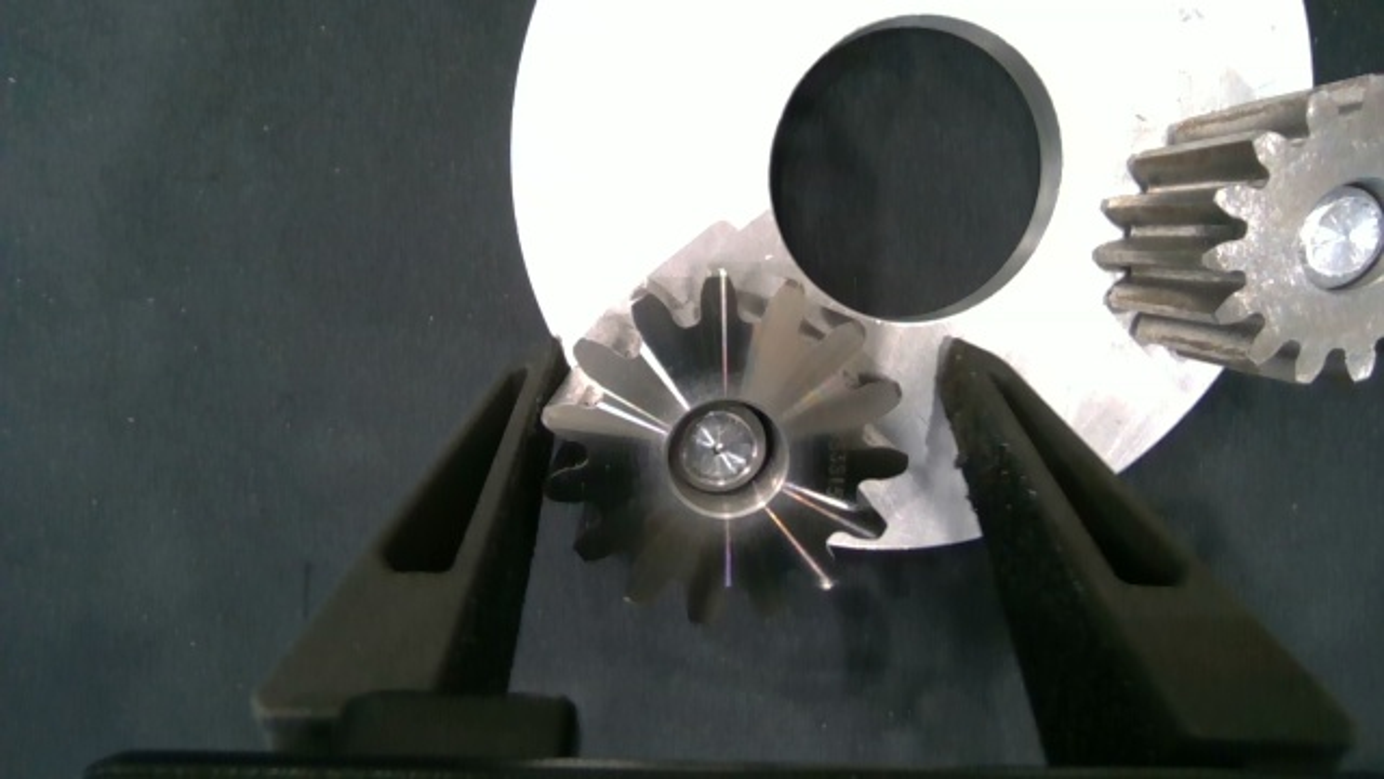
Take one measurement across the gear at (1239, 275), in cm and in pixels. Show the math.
Actual size ≈ 4.0 cm
Edges: (1239, 107), (1239, 368)
Apparent size = 368 - 107 = 261 px
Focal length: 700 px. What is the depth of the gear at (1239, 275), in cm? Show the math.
Distance = focal length * actual size / apparent size = 700 * 4.0 / 261 = 10.7 cm
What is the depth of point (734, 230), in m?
0.117
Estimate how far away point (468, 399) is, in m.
0.133
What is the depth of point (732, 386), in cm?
9.6
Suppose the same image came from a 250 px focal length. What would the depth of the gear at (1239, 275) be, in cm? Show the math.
Distance = focal length * actual size / apparent size = 250 * 4.0 / 261 = 3.8 cm
